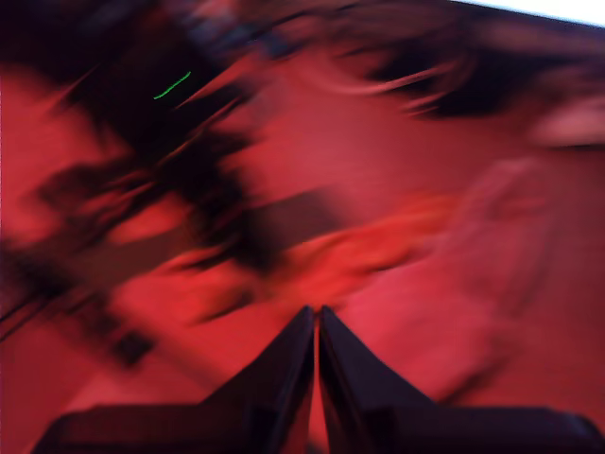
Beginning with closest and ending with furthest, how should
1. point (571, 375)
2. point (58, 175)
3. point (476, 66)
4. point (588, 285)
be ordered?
point (571, 375), point (588, 285), point (58, 175), point (476, 66)

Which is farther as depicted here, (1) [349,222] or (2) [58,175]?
(2) [58,175]

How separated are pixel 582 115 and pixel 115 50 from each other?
0.46 m

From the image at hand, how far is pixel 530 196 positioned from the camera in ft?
1.40

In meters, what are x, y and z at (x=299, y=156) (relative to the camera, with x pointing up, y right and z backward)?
(0.084, -0.011, -0.493)

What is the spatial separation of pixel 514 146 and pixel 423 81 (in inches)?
6.12

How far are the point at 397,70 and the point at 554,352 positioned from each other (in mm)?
410

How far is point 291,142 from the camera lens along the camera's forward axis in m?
0.51

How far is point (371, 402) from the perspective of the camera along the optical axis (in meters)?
0.08

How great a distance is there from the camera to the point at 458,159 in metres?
0.47

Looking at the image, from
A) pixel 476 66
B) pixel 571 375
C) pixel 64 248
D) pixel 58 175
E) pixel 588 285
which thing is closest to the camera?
pixel 571 375

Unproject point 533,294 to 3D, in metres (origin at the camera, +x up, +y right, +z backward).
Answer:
(-0.054, 0.185, -0.354)

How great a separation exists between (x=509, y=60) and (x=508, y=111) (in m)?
0.10

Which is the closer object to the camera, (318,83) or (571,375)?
(571,375)

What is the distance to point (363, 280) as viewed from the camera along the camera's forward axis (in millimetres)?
361

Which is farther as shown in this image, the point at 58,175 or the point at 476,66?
the point at 476,66

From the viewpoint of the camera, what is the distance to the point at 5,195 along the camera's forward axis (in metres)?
0.49

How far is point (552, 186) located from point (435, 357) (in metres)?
0.24

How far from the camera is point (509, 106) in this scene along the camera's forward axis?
521 mm

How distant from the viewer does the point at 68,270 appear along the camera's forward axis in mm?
416

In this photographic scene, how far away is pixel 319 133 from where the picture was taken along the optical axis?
0.52m

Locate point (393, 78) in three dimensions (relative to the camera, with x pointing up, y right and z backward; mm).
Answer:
(202, 114, -576)

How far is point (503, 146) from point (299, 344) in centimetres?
44.9
